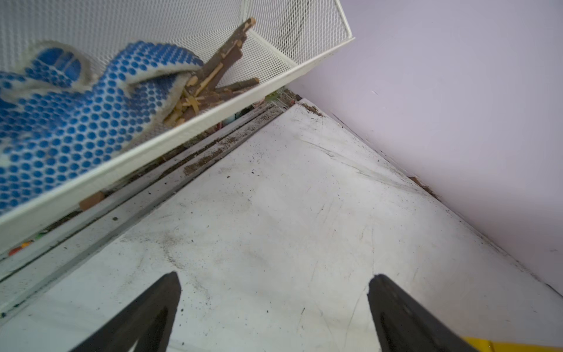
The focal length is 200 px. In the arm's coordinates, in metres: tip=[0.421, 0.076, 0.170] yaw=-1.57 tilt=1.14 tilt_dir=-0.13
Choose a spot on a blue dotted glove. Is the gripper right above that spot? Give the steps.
Blue dotted glove: at (60, 121)
Where the gripper would land: (238, 311)
Offset right in the picture ≈ -0.112 m
Offset up in the picture ≈ 0.057 m
Picture right, in the arm's axes = (cos(yaw), sin(yaw)) = (cos(-1.57), sin(-1.57)) = (0.001, -1.000)
Picture up, in the arm's axes = (-sin(yaw), cos(yaw)) = (1.000, 0.001)
Move = offset right · picture right + offset up · picture up = -0.112 · (0.001, -1.000) + 0.057 · (1.000, 0.001) = (0.057, 0.112) m
Goal = tip + move = (0.421, 0.076) + (0.057, 0.112) = (0.478, 0.188) m
Distance to move = √(0.057² + 0.112²) = 0.126 m
Lined up (within 0.02 m)? 0.126 ≥ 0.02, so no
